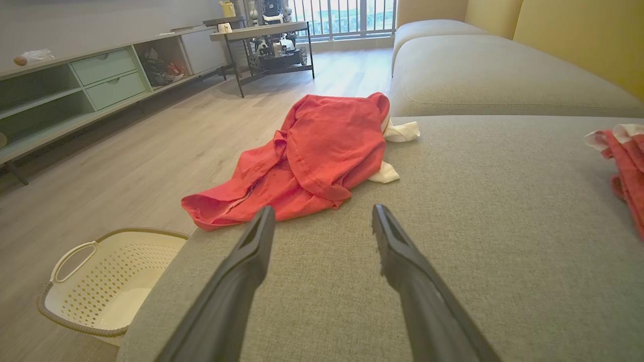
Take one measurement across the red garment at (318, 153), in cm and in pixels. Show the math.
Actual span ≈ 25.3 cm
Edge pixels: (236, 223), (385, 97)
Span in the image = sqrt((385 - 236)^2 + (223 - 97)^2) = 195 px
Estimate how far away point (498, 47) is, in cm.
92.4
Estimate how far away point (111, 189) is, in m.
1.066
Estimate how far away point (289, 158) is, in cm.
29.4
